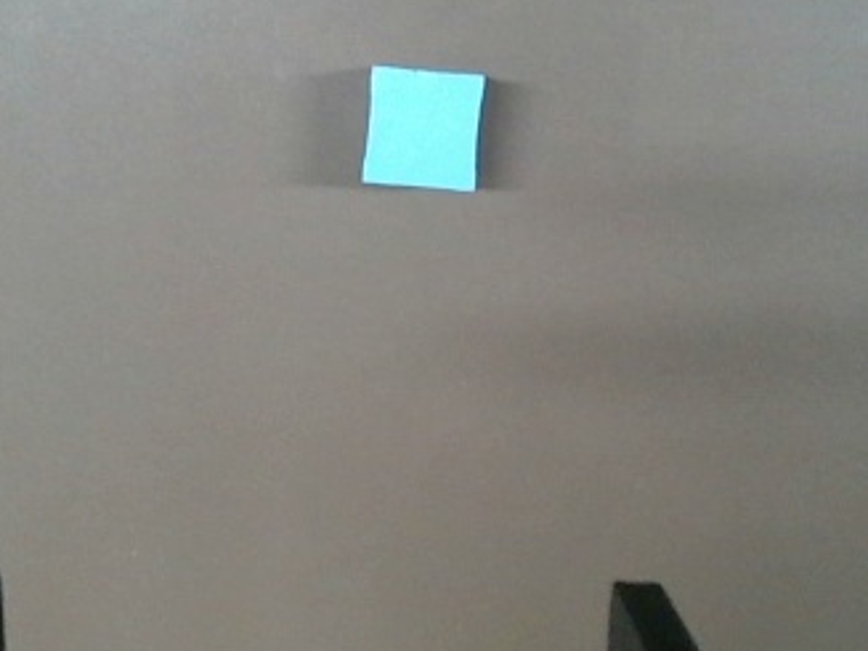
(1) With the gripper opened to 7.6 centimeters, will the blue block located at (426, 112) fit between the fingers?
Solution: yes
